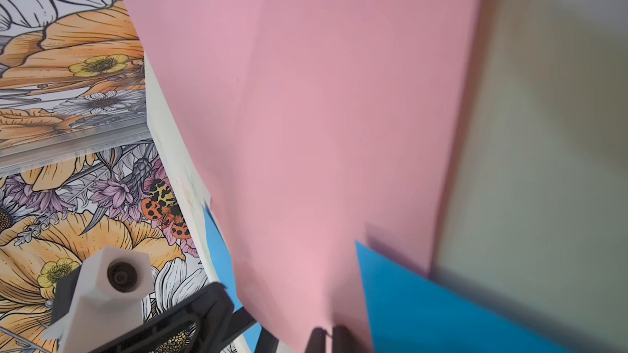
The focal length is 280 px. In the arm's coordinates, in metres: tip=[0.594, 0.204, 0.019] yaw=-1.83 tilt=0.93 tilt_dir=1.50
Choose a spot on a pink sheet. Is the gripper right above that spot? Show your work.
Pink sheet: at (303, 22)
Spot straight below the gripper: (343, 325)
Offset right in the image ≈ -0.016 m
Offset up in the image ≈ 0.087 m
Image right, in the arm's axes = (cos(yaw), sin(yaw)) = (cos(-1.83), sin(-1.83)) = (-0.256, -0.967)
Image up, in the arm's axes = (-sin(yaw), cos(yaw)) = (0.967, -0.256)
Move = offset right × image right + offset up × image up = -0.016 × (-0.256, -0.967) + 0.087 × (0.967, -0.256) = (0.088, -0.007) m
Target = tip + move = (0.594, 0.204) + (0.088, -0.007) = (0.682, 0.197) m
Distance to move = √(0.088² + (-0.007)²) = 0.088 m
Lined up (within 0.02 m)? 0.088 ≥ 0.02, so no
